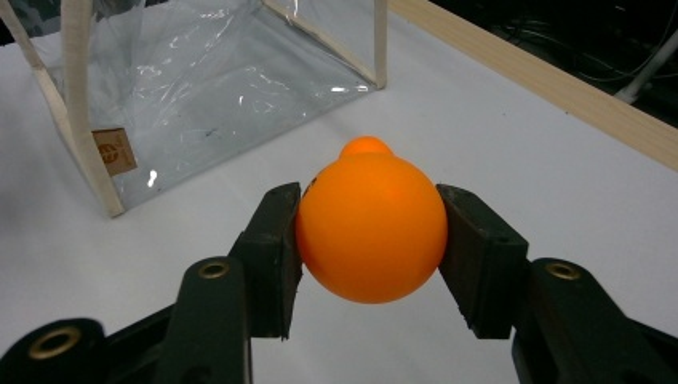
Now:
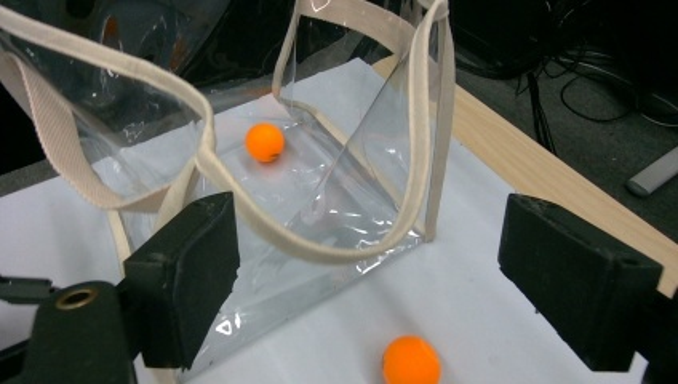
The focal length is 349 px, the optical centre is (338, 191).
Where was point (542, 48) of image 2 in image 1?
[488, 15]
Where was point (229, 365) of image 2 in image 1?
[179, 190]
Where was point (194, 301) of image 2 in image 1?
on the gripper
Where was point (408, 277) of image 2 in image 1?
[362, 115]
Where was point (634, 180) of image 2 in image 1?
hidden
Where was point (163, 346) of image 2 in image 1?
on the gripper
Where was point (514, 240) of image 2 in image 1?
on the gripper
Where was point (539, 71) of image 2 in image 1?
hidden
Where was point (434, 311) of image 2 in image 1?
[388, 138]
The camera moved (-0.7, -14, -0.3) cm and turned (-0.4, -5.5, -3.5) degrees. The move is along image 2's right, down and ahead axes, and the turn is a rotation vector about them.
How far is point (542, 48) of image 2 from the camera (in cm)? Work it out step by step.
In image 1: (488, 15)
Lens distortion: small
Corrected for the turn = (488, 15) rotated by (0.4, 5.5, 3.5) degrees = (542, 14)
Disparity in y = 14 - 48 = -34 px
Pixels from centre = 14 - 191 = -177 px
Depth = (focal length · move down - pixels from centre · move ahead) / disparity = (349 · (-14) - (-177) · (-0.3)) / (-34) = (-4886 - 53.1) / (-34) = -4939.1 / (-34) = 145.3 cm
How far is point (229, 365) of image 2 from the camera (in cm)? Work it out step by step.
In image 1: (179, 190)
Lens distortion: small
Corrected for the turn = (179, 190) rotated by (0.4, 5.5, 3.5) degrees = (218, 179)
Disparity in y = 179 - 365 = -186 px
Pixels from centre = 179 - 191 = -12 px
Depth = (focal length · move down - pixels from centre · move ahead) / disparity = (349 · (-14) - (-12) · (-0.3)) / (-186) = (-4886 - 3.6) / (-186) = -4889.6 / (-186) = 26.3 cm
